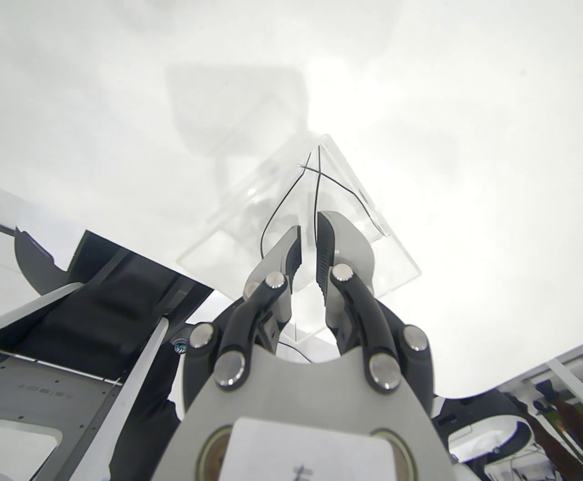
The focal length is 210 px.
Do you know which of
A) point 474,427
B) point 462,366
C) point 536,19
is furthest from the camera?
point 474,427

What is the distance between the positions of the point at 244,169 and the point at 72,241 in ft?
2.00

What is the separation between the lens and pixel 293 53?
0.10 metres

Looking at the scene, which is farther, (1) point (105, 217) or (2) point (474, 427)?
(2) point (474, 427)

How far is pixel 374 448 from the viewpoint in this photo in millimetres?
46

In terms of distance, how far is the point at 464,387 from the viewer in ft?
0.88

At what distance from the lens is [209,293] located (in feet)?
1.86

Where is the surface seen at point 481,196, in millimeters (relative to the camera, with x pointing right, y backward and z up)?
(122, -144, 20)

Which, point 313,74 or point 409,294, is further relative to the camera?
point 409,294

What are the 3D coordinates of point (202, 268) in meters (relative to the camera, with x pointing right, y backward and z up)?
(-0.083, -0.157, -0.034)

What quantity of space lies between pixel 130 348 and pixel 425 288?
60.8cm

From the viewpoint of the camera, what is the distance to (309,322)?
196 mm

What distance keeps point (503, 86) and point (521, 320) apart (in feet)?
0.76

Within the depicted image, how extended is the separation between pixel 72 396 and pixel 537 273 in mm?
708

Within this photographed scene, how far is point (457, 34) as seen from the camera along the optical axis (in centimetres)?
10.1

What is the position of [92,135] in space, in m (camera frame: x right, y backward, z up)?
(-0.119, -0.112, 0.049)

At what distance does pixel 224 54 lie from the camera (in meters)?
0.10

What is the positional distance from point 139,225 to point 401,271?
0.20 metres

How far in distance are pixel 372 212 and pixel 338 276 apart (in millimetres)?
78

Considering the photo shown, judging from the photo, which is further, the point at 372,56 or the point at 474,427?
the point at 474,427

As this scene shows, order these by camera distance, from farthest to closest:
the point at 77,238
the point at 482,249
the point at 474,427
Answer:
the point at 474,427, the point at 77,238, the point at 482,249

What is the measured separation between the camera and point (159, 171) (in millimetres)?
123

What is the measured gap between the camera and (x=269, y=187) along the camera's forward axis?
13.3cm
